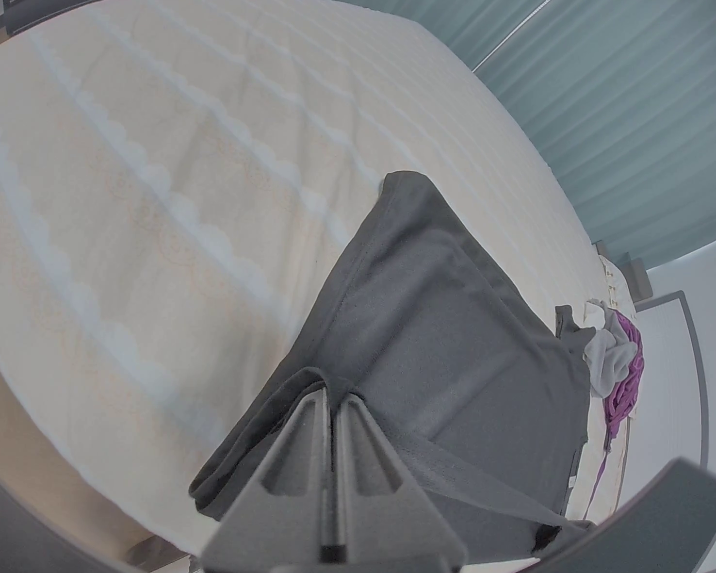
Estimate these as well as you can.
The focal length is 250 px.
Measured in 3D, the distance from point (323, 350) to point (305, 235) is seventy-eight millimetres.
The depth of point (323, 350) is one hundred forty-seven millimetres.
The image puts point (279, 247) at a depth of one hundred fifty-six millimetres.
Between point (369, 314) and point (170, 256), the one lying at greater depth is point (369, 314).
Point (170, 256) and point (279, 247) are sixty-seven millimetres apart.
